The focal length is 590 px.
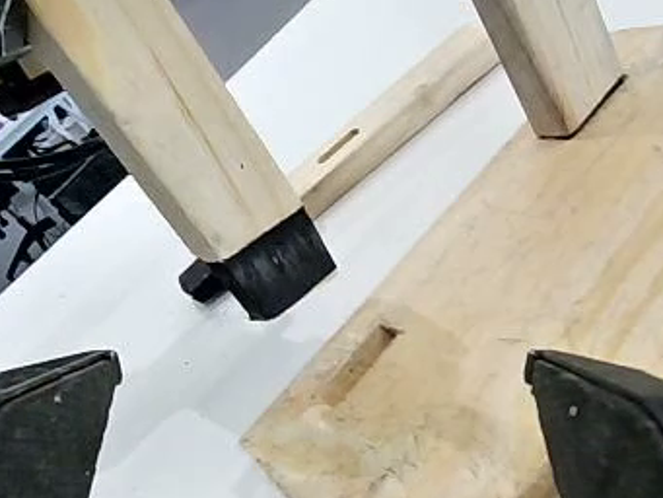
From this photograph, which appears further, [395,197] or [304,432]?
[395,197]

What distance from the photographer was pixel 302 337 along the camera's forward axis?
0.292 meters

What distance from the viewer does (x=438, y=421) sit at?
17.3 centimetres

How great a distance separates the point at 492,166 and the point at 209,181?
0.126 metres

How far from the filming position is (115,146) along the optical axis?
0.180 m

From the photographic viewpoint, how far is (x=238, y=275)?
0.621 ft

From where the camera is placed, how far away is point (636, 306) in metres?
0.163

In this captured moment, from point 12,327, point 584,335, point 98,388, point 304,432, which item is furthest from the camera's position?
point 12,327

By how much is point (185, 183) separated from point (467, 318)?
0.100 meters

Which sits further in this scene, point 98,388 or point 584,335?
point 584,335

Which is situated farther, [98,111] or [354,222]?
[354,222]

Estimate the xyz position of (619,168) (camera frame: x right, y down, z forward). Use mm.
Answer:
(98, -27, 208)

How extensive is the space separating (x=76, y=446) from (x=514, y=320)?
5.46 inches

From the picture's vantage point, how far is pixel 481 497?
146 millimetres

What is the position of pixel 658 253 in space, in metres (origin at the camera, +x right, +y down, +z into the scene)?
(0.094, 0.002, 0.172)

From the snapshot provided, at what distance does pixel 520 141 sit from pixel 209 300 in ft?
0.716

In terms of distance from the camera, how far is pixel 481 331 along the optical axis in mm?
189

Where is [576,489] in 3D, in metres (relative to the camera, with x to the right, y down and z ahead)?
(0.036, 0.035, 0.082)

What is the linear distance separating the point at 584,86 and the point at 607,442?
0.627 ft

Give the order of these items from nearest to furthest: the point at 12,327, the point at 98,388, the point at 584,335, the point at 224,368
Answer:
the point at 98,388, the point at 584,335, the point at 224,368, the point at 12,327

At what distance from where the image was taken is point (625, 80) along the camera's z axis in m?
0.243

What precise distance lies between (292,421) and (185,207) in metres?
0.088

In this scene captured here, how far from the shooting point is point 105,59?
0.171 meters
